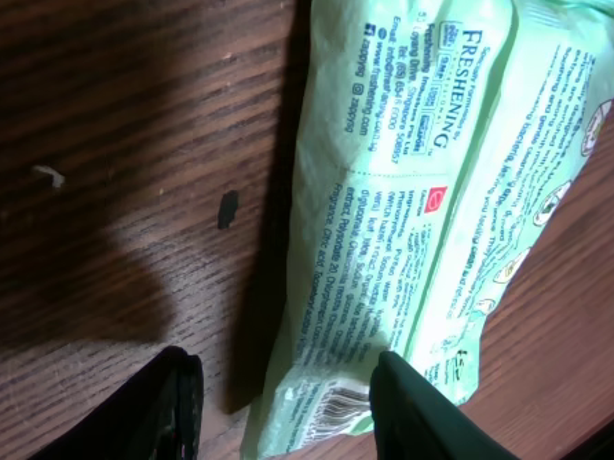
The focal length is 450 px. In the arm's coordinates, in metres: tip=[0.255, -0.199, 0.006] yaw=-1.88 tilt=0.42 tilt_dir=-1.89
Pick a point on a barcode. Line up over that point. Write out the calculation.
Barcode: at (343, 406)
Spot straight below the gripper: (277, 372)
Offset right in the image ≈ 0.016 m
Offset up in the image ≈ -0.013 m
Image right, in the arm's axes = (cos(yaw), sin(yaw)) = (cos(-1.88), sin(-1.88)) = (-0.304, -0.953)
Image up, in the arm's axes = (-sin(yaw), cos(yaw)) = (0.953, -0.304)
Move = offset right * image right + offset up * image up = 0.016 * (-0.304, -0.953) + (-0.013) * (0.953, -0.304) = (-0.017, -0.011) m
Goal = tip + move = (0.255, -0.199) + (-0.017, -0.011) = (0.238, -0.210) m
Length of the move = sqrt((-0.017)^2 + (-0.011)^2) = 0.02025 m
Lined up already (within 0.02 m)? 0.02025 >= 0.02, so no
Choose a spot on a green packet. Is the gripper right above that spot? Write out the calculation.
Green packet: at (468, 53)
Spot straight below the gripper: (277, 372)
Offset right in the image ≈ 0.032 m
Offset up in the image ≈ 0.065 m
Image right, in the arm's axes = (cos(yaw), sin(yaw)) = (cos(-1.88), sin(-1.88)) = (-0.304, -0.953)
Image up, in the arm's axes = (-sin(yaw), cos(yaw)) = (0.953, -0.304)
Move = offset right * image right + offset up * image up = 0.032 * (-0.304, -0.953) + 0.065 * (0.953, -0.304) = (0.052, -0.050) m
Goal = tip + move = (0.255, -0.199) + (0.052, -0.050) = (0.307, -0.249) m
Length of the move = sqrt(0.052^2 + (-0.050)^2) = 0.072 m
Lined up (within 0.02 m)? 0.072 >= 0.02, so no
